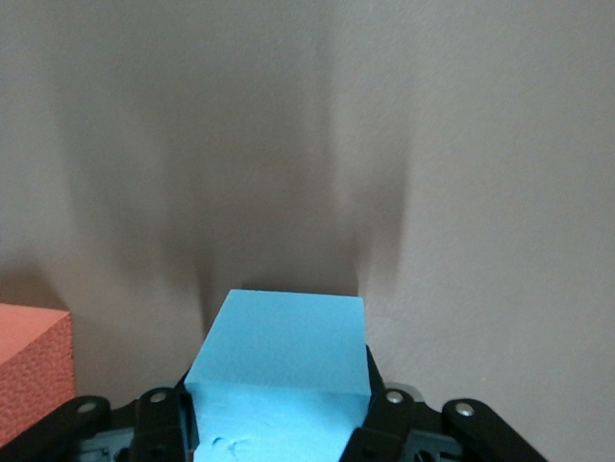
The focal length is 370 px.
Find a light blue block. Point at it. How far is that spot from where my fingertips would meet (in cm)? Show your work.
Where the fingertips would meet: at (287, 376), depth ~ 16.4 cm
Light blue block: at (279, 377), depth ~ 11.5 cm
Ahead = object depth - fingertip depth = 11.5 - 16.4 = -4.9 cm
Right of the fingertips ~ 0.1 cm
Down from the fingertips ~ -1.8 cm
Straight-line distance = sqrt(ahead**2 + right**2 + down**2) = sqrt((-4.9)**2 + 0.1**2 + (-1.8)**2) = 5.2 cm
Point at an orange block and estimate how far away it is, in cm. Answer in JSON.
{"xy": [36, 372], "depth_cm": 15.9}
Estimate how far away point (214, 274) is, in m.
0.172
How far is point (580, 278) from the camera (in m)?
0.170
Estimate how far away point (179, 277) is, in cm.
17.2
